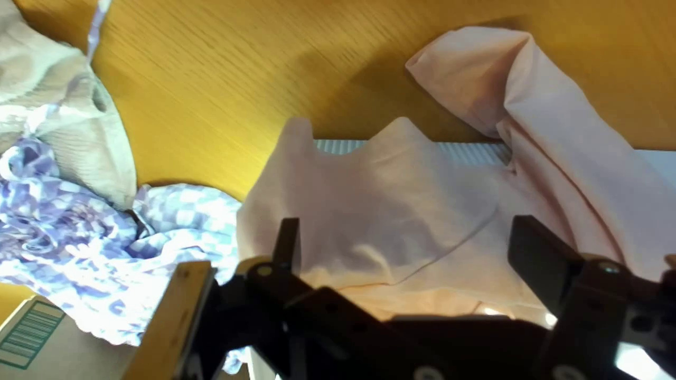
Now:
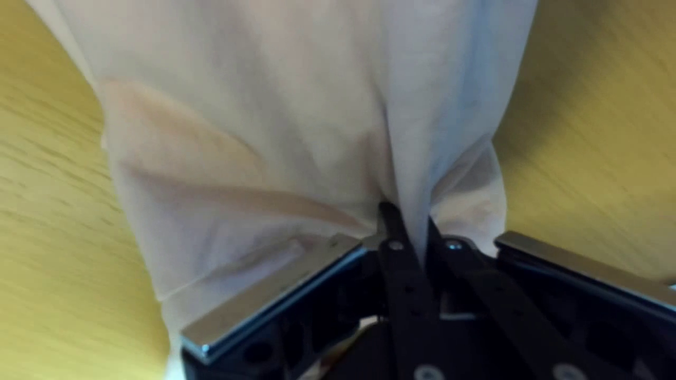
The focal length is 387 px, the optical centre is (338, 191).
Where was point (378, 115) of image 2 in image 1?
out of view
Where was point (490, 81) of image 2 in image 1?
out of view
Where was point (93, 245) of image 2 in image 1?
[242, 38]
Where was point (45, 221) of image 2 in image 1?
[220, 16]
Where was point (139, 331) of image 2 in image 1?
[256, 100]
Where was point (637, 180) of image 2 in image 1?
[605, 73]
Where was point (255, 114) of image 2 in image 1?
out of view
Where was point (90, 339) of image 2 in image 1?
[229, 99]
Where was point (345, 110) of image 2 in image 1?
out of view
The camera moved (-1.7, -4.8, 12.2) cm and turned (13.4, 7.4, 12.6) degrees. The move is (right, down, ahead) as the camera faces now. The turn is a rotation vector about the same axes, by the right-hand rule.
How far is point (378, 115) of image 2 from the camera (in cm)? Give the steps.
Match in image 1: out of view, so can't triangulate
Depth ≈ 16.0 cm
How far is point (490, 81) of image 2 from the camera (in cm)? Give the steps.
Match in image 1: out of view, so can't triangulate
Depth ≈ 16.1 cm
